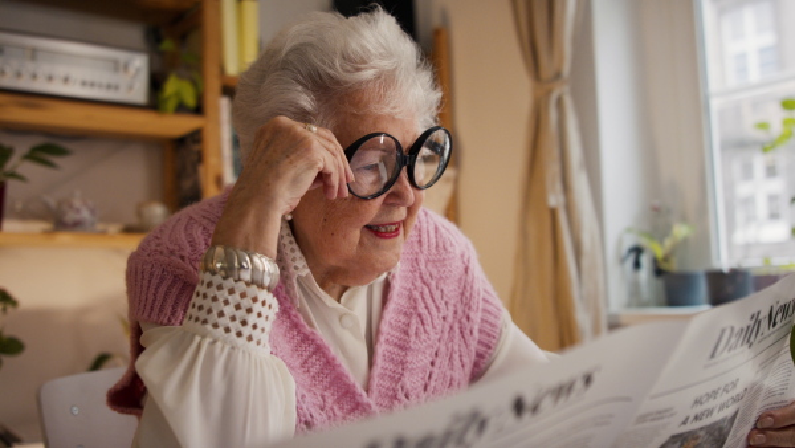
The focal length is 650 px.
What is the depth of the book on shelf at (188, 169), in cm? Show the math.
Opposite edges: (189, 134), (188, 205)
Physical size ≈ 26.5 cm
Apparent size = √((189 - 188)² + (205 - 134)²) = 71 px
Depth = focal length · physical size / apparent size = 650 · 26.5 / 71 = 242.6 cm
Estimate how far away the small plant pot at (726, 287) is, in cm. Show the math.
Opposite edges: (707, 287), (752, 287)
Physical size ≈ 14.6 cm
Apparent size = 752 - 707 = 45 px
Depth = focal length · physical size / apparent size = 650 · 14.6 / 45 = 210.9 cm
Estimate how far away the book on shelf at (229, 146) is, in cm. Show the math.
Opposite edges: (227, 97), (231, 185)
Physical size ≈ 32.6 cm
Apparent size = √((231 - 227)² + (185 - 97)²) = 88 px
Depth = focal length · physical size / apparent size = 650 · 32.6 / 88 = 240.8 cm
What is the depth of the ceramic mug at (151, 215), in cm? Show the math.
Opposite edges: (136, 214), (169, 214)
Physical size ≈ 11.4 cm
Apparent size = 169 - 136 = 33 px
Depth = focal length · physical size / apparent size = 650 · 11.4 / 33 = 224.5 cm
